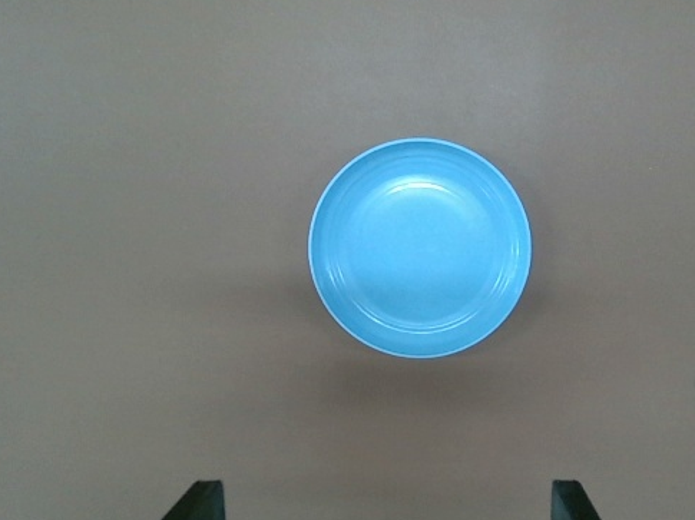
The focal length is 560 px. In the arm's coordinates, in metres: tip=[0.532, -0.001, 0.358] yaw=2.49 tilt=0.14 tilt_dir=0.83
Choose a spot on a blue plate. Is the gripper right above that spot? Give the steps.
Blue plate: at (420, 249)
Going straight down, the gripper lands at: (417, 262)
Error right in the picture ≈ 0.003 m
Error up in the picture ≈ 0.011 m
Picture right, in the arm's axes = (cos(yaw), sin(yaw)) = (cos(2.49), sin(2.49)) = (-0.795, 0.606)
Picture up, in the arm's axes = (-sin(yaw), cos(yaw)) = (-0.606, -0.795)
Move = error right × picture right + error up × picture up = 0.003 × (-0.795, 0.606) + 0.011 × (-0.606, -0.795) = (-0.009, -0.007) m
Target = tip + move = (0.532, -0.001) + (-0.009, -0.007) = (0.523, -0.008) m
Length of the move = √((-0.009)² + (-0.007)²) = 0.011 m
Lined up (within 0.02 m)? 0.011 < 0.02, so yes
